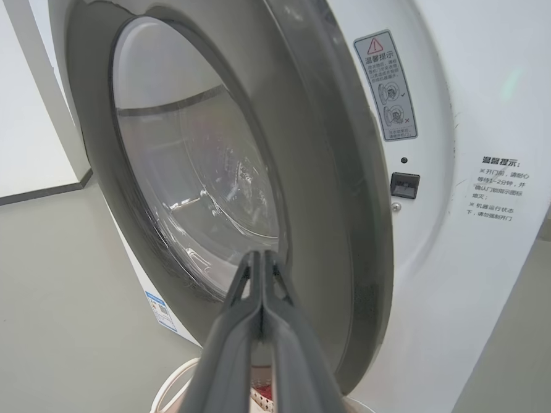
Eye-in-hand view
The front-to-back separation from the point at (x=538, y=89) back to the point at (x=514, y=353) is 38.0 centimeters.
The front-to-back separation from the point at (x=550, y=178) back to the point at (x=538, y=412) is 26.9 centimeters.
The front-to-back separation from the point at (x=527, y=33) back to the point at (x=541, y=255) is 61.8 centimeters.
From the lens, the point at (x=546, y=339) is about 59.9 centimeters away.
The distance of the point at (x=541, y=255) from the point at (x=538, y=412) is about 46.7 centimeters.
